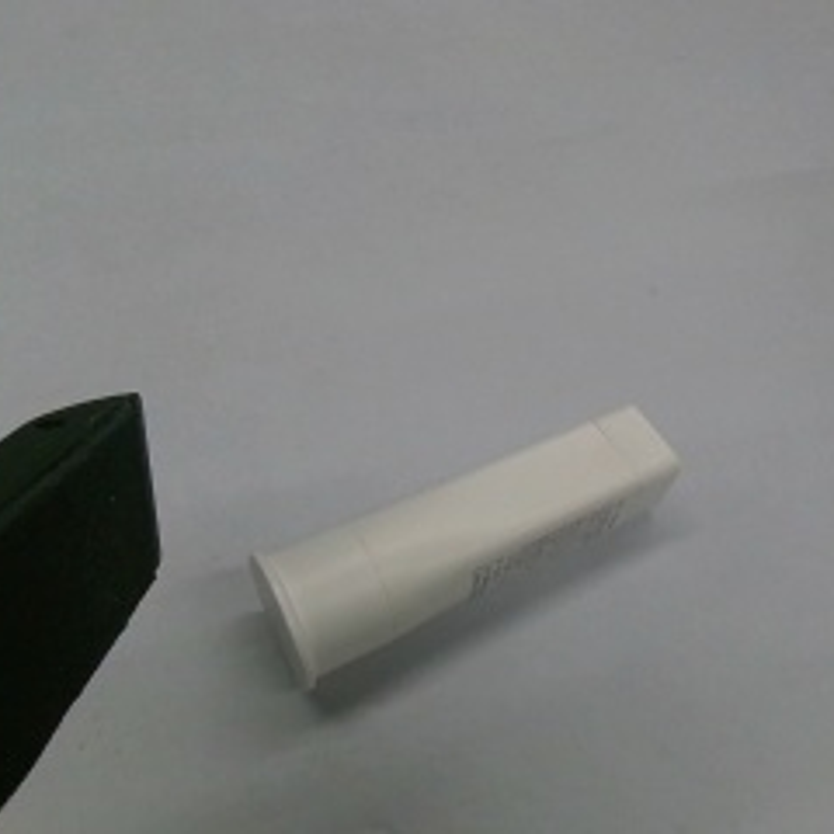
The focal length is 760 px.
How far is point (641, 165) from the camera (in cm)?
25.9
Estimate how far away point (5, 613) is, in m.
0.07
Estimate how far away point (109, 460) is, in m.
0.08
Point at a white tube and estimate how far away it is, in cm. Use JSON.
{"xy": [463, 536], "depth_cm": 14.6}
